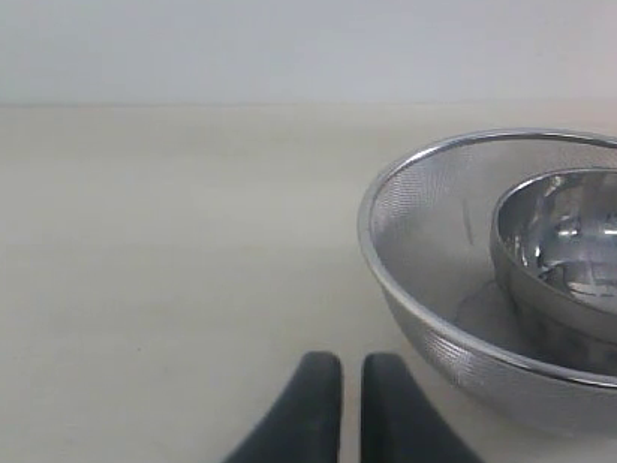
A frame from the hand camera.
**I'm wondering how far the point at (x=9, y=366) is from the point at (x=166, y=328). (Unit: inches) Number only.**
3.1

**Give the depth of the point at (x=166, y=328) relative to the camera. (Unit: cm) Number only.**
41.5

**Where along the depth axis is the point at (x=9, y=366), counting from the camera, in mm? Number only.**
394

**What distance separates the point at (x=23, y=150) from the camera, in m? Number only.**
0.594

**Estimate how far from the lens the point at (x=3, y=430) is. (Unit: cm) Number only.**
35.8

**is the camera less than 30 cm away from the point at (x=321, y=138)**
No

